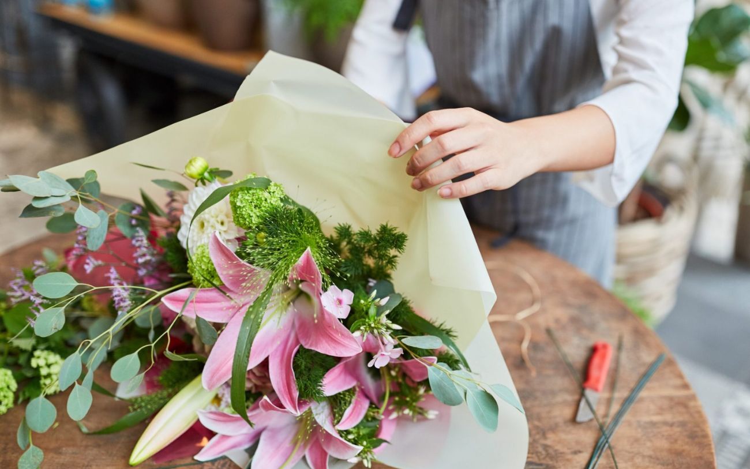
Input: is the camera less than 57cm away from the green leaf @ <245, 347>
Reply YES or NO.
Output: NO
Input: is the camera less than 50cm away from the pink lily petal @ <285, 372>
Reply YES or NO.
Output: NO
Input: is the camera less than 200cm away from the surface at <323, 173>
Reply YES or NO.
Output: YES
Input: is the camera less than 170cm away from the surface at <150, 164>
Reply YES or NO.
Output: YES
